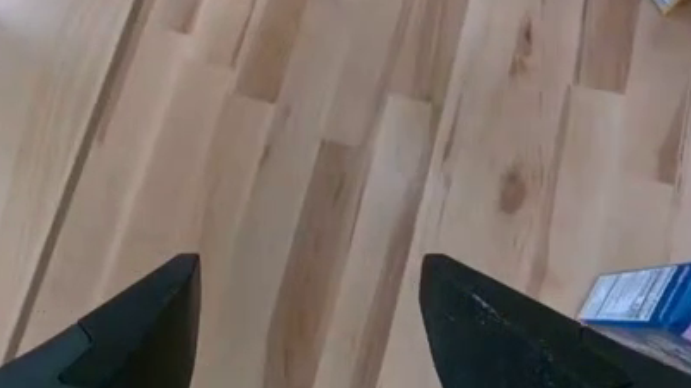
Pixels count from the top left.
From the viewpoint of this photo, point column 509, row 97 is 18.4 inches away.
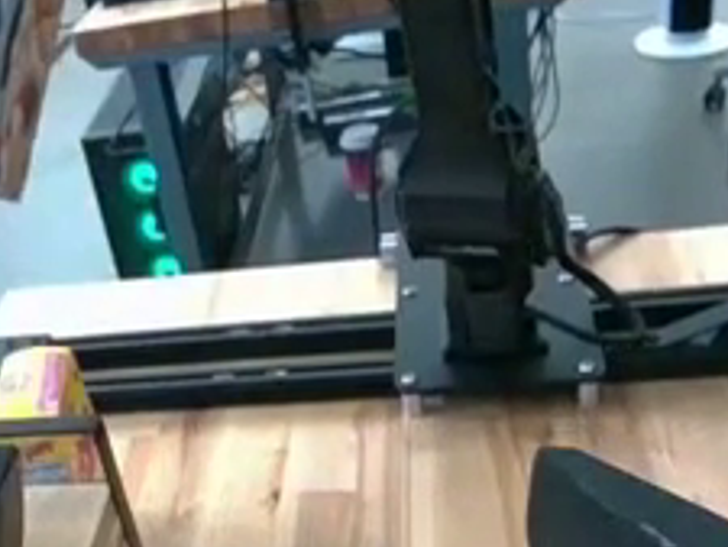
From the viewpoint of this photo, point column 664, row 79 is 131.5 inches away.
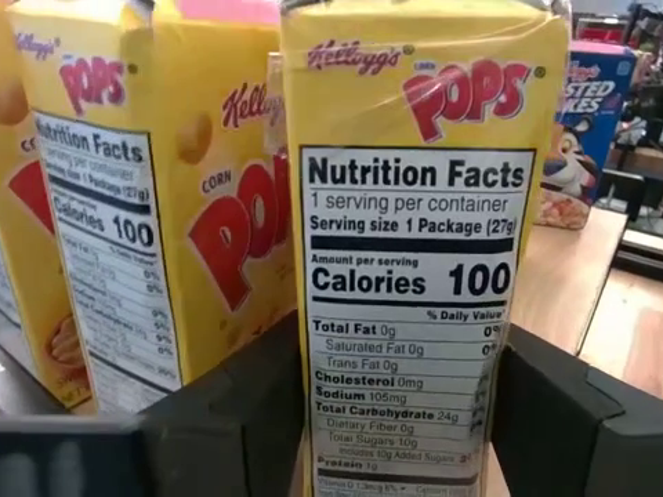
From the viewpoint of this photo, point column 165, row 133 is 3.4 inches away.
